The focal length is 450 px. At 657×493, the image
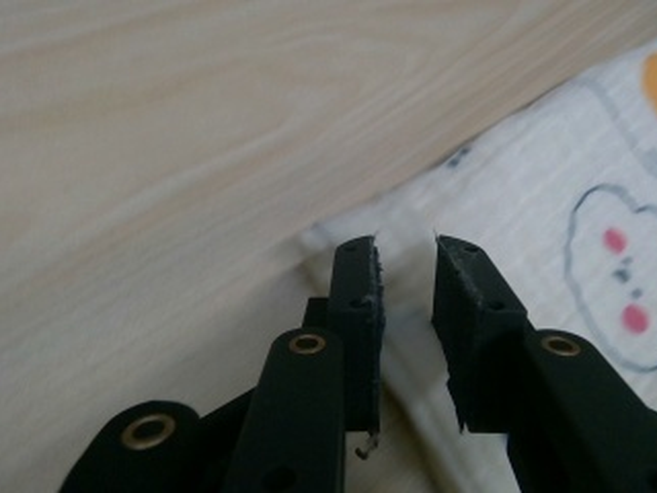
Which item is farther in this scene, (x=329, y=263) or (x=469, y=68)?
(x=469, y=68)

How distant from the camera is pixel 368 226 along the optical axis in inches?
4.43

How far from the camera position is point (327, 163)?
5.41 inches

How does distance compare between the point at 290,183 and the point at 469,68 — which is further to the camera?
the point at 469,68

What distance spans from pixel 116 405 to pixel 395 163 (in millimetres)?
99

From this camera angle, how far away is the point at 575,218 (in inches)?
4.52

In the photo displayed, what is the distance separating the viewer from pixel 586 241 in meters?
0.112

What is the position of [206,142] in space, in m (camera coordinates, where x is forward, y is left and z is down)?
(0.135, 0.036, -0.031)

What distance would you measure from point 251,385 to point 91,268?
0.162 ft

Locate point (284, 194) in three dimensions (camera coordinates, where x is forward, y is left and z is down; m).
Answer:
(0.131, 0.012, -0.015)

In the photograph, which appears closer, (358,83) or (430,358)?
(430,358)

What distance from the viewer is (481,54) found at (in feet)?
0.552

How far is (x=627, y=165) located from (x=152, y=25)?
160mm

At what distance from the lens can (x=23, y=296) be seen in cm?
11.1

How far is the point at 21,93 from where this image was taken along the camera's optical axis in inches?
5.30

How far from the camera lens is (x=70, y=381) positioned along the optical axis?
0.341 feet

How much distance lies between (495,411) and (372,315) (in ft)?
0.092

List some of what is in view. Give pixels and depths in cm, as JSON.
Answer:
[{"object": "bare tabletop", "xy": [136, 155], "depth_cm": 13.1}]
